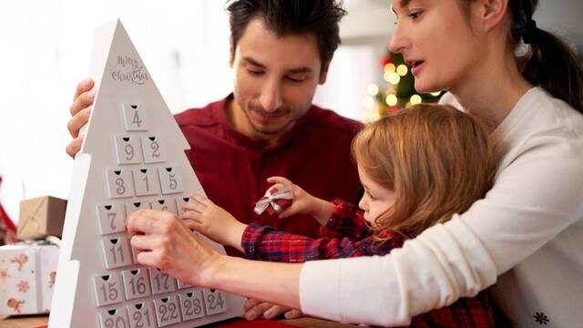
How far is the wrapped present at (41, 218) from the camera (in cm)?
140.6
